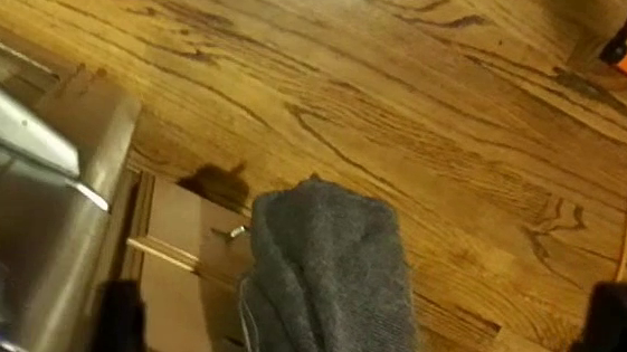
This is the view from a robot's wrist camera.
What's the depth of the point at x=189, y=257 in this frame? 86.3 centimeters, roughly.
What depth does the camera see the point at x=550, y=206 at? Roughly 134.1 centimeters from the viewpoint.
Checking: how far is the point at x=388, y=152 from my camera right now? It's 128.3 centimeters away.
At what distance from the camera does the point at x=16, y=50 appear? That's 108.9 centimeters.
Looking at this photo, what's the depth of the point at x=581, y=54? I'd say 128.8 centimeters.
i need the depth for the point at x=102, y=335 It's about 12.9 centimeters away.
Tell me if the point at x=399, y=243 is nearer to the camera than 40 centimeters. no
